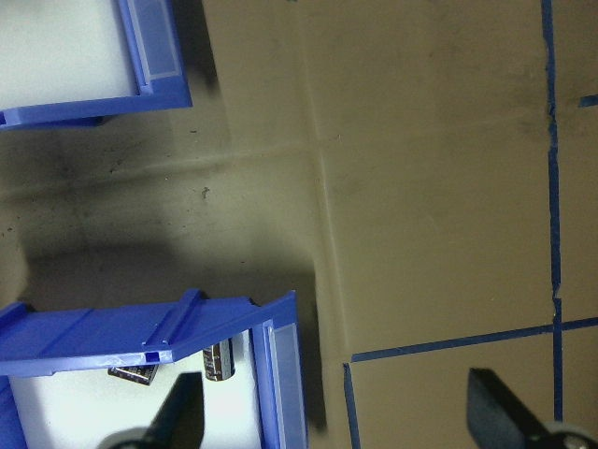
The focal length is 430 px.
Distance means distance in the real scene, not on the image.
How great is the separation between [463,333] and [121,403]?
37.6cm

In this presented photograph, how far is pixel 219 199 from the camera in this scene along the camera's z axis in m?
0.433

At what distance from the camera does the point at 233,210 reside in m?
0.436

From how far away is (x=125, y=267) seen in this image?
0.447 meters

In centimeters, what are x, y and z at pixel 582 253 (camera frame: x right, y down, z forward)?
(29.3, 3.1, 45.1)

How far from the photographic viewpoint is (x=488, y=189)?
435mm

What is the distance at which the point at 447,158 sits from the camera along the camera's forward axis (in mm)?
428

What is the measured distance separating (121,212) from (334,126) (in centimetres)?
22.9

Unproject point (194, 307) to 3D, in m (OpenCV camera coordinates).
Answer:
(-0.106, 0.082, 0.426)

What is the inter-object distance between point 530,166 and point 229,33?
1.049 ft

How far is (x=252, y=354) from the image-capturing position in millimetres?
456

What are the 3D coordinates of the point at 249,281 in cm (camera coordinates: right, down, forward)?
(-5.6, 6.0, 45.2)

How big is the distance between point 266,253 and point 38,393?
28.7 centimetres

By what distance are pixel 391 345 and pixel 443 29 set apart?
0.323m

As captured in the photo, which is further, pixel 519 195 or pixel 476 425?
pixel 519 195

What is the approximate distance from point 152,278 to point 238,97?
0.204 m

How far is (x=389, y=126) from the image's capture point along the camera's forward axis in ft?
1.380

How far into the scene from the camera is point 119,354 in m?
0.329

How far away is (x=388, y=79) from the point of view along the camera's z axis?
0.411 m

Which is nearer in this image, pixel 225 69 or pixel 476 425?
pixel 476 425

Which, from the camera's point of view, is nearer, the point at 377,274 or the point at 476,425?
the point at 476,425
